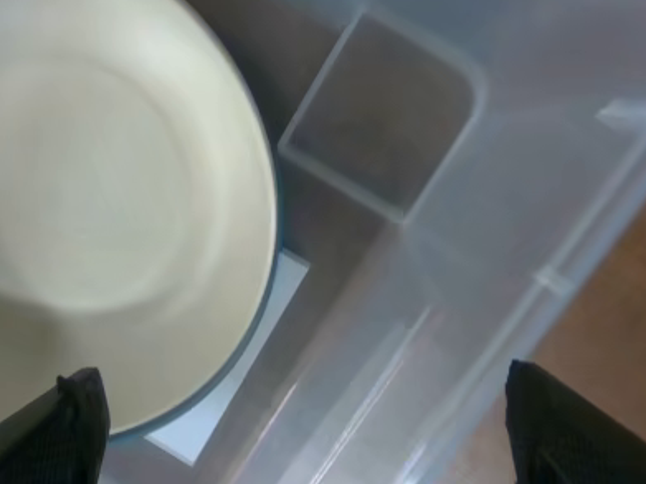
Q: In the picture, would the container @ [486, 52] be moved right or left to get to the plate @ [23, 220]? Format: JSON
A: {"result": "left"}
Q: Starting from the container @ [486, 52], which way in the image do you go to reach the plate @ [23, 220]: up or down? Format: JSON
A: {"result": "down"}
